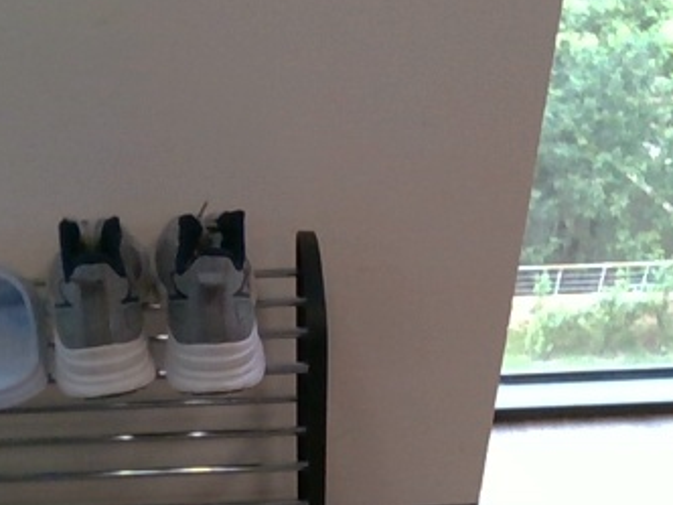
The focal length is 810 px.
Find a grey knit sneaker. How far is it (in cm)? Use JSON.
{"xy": [211, 351], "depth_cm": 69.6}
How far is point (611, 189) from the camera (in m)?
1.304
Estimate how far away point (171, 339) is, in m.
0.713
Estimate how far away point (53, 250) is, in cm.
78.5
